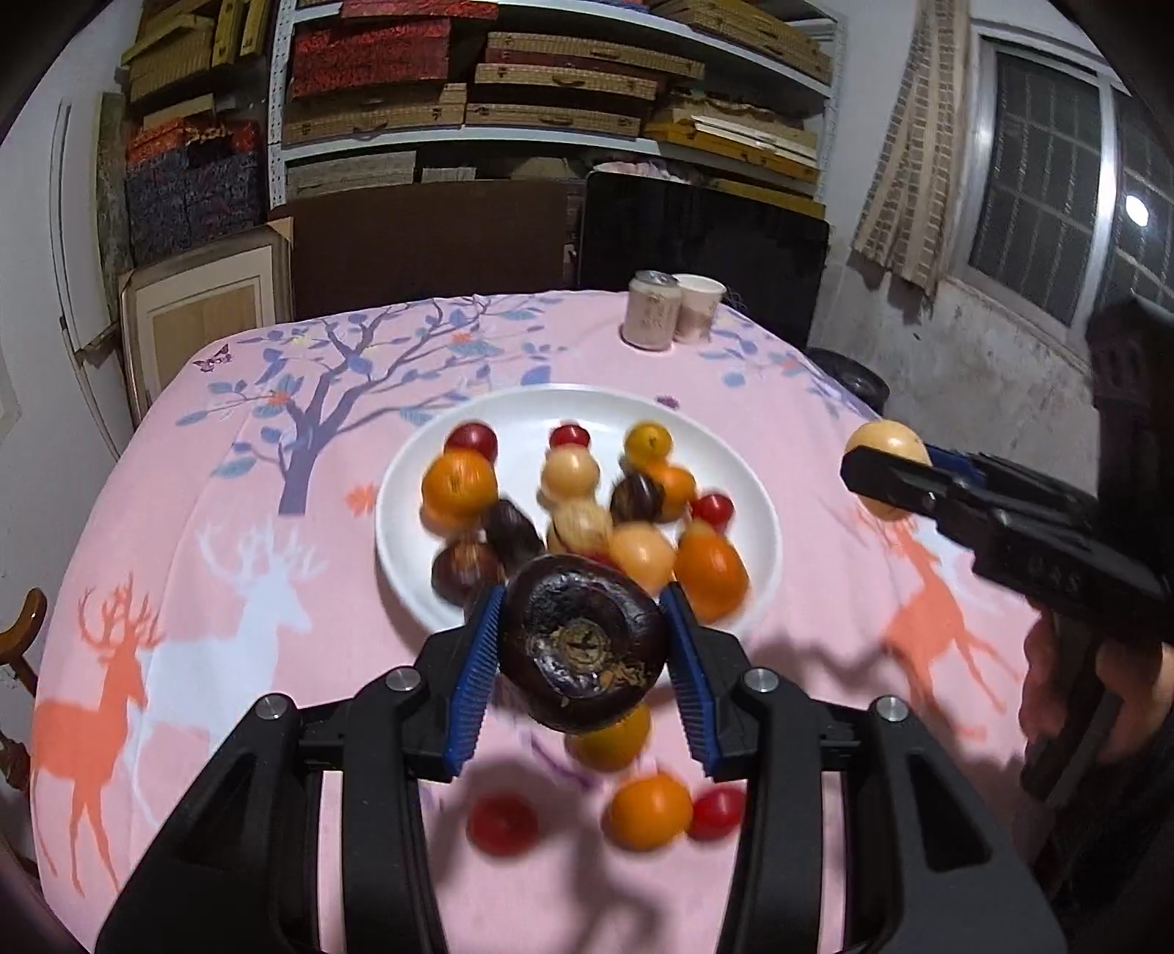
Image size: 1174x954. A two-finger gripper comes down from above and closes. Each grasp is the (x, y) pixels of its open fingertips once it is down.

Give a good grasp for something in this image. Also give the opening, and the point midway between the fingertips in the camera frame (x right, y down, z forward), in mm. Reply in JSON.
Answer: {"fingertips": [[452, 851], [552, 798]], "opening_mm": 52, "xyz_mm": [-34, 149, 153]}

